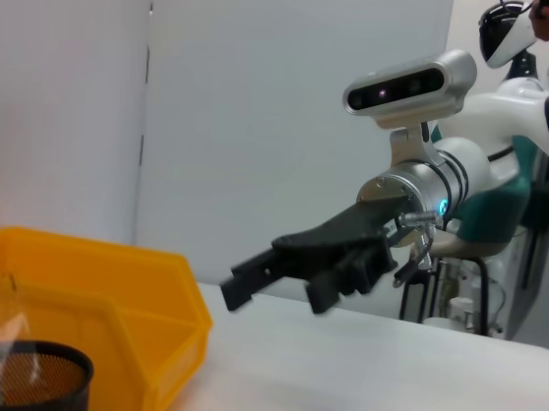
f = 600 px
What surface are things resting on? They are on a plain white tabletop.
Compute the depth of the yellow bin near (x=107, y=311) in camera coordinates. (Unit: inches) A rough figure will do. Don't use digits. Seventeen inches.
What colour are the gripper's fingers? Black
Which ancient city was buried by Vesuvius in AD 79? Pompeii
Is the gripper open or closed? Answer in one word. Open
